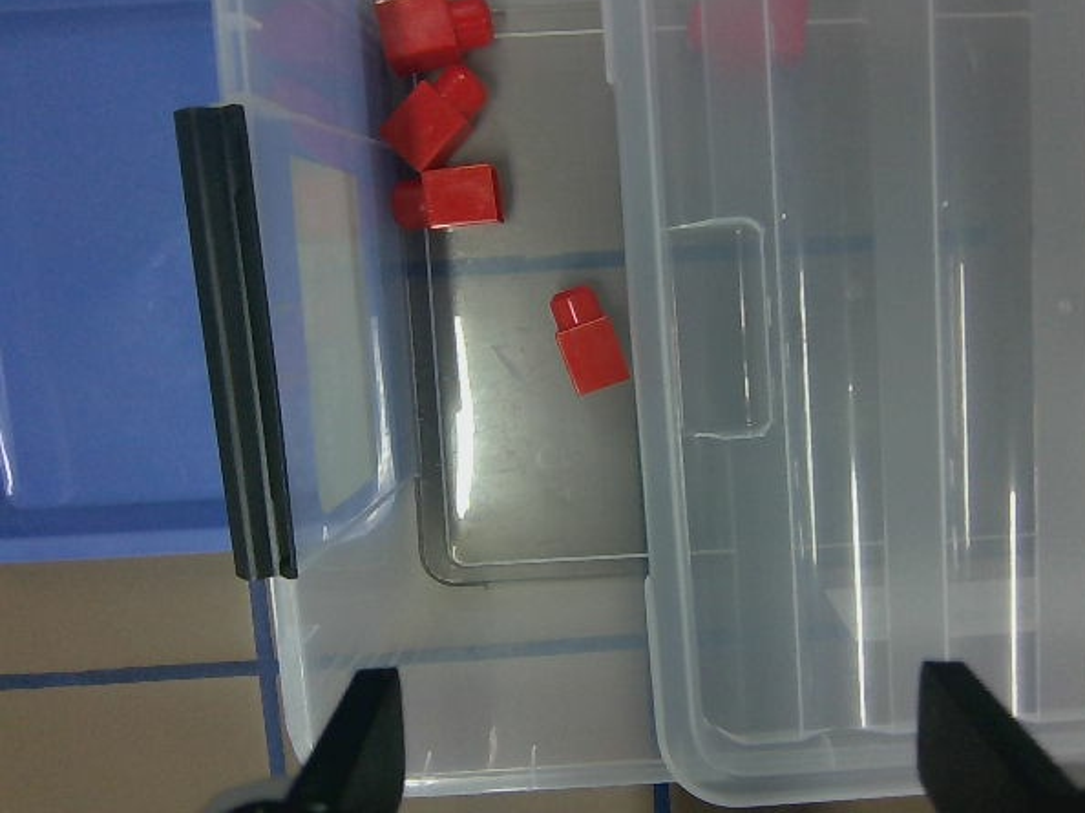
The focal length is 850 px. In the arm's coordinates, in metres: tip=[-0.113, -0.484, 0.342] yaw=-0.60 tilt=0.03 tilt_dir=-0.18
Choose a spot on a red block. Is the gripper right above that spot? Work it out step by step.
Red block: pixel (587, 337)
Spot straight below the gripper: (597, 416)
Offset right in the picture: about -0.006 m
Offset up in the picture: about 0.051 m
Picture right, in the arm's axes = (cos(yaw), sin(yaw)) = (cos(-0.60), sin(-0.60)) = (0.825, -0.565)
Picture up, in the arm's axes = (-sin(yaw), cos(yaw)) = (0.565, 0.825)
Move = offset right * picture right + offset up * picture up = -0.006 * (0.825, -0.565) + 0.051 * (0.565, 0.825) = (0.024, 0.045) m
Target = tip + move = (-0.113, -0.484) + (0.024, 0.045) = (-0.089, -0.439) m
Length of the move = sqrt(0.024^2 + 0.045^2) = 0.051 m
Lined up (within 0.02 m)? 0.051 >= 0.02, so no
